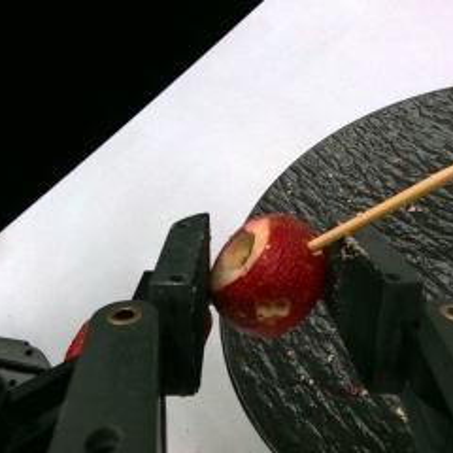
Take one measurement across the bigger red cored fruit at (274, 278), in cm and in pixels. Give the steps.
Actual size ≈ 2.5 cm
Opposite edges: (227, 243), (312, 307)
Size in pixels = sqrt((312 - 227)^2 + (307 - 243)^2) = 106 px
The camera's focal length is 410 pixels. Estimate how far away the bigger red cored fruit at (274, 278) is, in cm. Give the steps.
Depth = focal length * actual size / size in pixels = 410 * 2.5 / 106 = 9.7 cm
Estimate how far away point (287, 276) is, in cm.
9.0
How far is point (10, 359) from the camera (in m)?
0.176
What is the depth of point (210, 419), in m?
0.193
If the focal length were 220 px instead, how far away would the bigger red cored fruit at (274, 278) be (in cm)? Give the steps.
Depth = focal length * actual size / size in pixels = 220 * 2.5 / 106 = 5.2 cm
